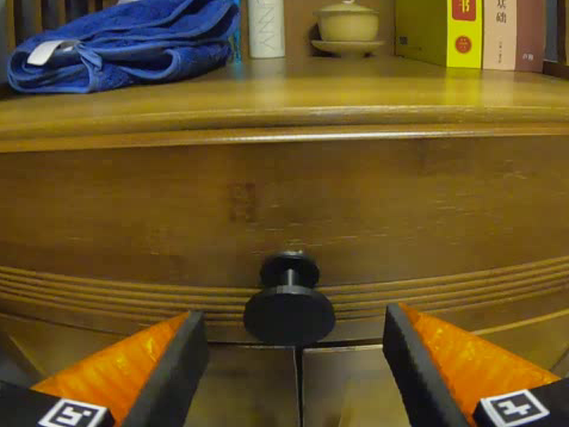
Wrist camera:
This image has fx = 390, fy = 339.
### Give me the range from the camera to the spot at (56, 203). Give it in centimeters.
17.3 centimeters

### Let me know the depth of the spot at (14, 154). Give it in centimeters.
16.0 centimeters

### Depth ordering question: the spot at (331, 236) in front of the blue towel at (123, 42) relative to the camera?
yes

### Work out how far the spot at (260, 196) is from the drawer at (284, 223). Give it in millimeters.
19 millimeters

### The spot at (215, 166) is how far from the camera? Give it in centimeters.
16.2 centimeters

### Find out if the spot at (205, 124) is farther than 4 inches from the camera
yes

